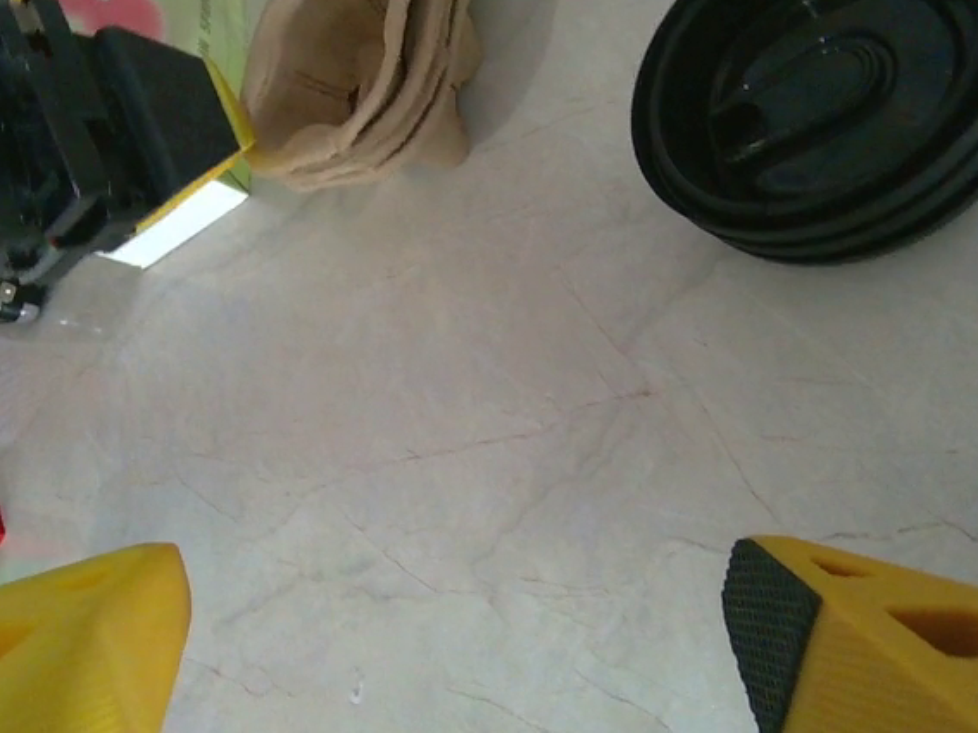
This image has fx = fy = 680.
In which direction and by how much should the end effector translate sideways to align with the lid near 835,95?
9.8 centimetres right
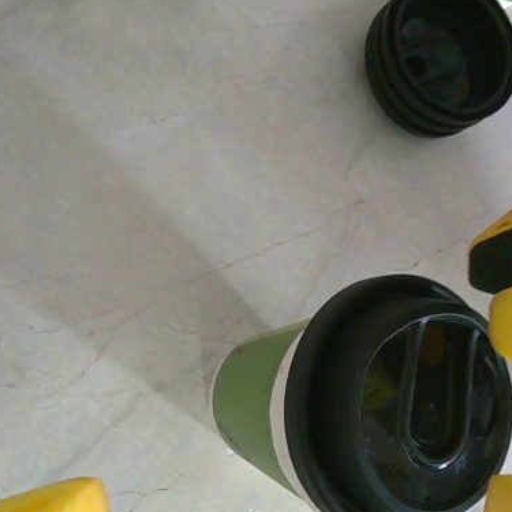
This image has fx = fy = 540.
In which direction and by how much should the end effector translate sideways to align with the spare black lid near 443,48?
9.3 centimetres right
